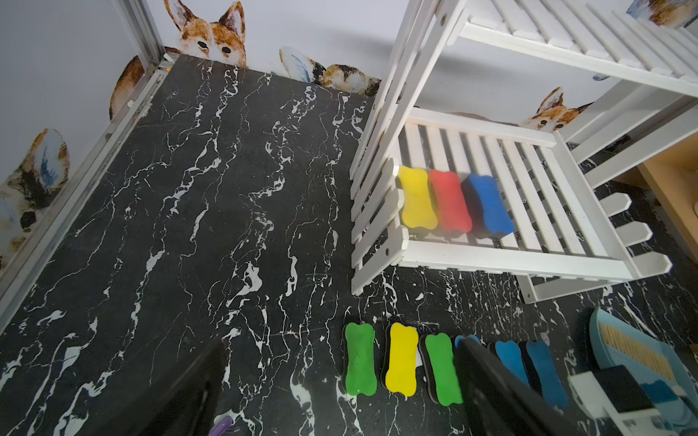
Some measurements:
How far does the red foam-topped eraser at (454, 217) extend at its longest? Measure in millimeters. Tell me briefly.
66 mm, roughly.
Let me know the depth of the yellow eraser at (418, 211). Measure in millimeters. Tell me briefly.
Close to 241 mm.
